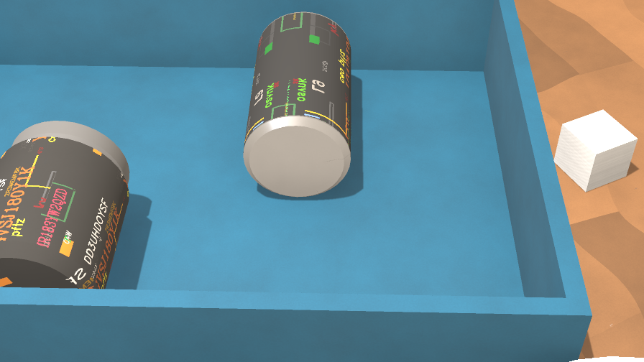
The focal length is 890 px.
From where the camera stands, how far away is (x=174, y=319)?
418 mm

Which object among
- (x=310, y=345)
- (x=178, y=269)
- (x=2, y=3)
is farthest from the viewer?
(x=2, y=3)

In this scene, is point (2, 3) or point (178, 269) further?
point (2, 3)

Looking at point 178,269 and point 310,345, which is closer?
point 310,345

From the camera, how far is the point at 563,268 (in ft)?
1.408

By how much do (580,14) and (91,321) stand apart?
49.3 centimetres

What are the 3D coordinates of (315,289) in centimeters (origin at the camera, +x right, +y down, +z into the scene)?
(-0.4, 6.3, 51.3)

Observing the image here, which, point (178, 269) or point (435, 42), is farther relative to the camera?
point (435, 42)

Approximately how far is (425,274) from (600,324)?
101 millimetres

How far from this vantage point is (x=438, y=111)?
2.081 feet

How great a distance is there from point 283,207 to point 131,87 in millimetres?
170

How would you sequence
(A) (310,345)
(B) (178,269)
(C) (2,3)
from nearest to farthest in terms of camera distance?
(A) (310,345)
(B) (178,269)
(C) (2,3)

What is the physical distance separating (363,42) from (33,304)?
33.3cm

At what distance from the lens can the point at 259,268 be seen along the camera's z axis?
52.6 centimetres

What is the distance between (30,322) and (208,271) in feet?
0.409

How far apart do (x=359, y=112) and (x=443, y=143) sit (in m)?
0.066

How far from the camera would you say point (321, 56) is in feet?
1.887

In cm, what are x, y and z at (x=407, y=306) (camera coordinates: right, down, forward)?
(4.0, 5.8, 41.2)

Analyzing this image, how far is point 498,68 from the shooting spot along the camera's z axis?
23.86 inches

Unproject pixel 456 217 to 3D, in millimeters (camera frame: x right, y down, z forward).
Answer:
(84, 23, 557)

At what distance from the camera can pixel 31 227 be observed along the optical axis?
445 millimetres

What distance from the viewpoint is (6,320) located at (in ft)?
1.385

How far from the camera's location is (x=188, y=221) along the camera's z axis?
1.818ft
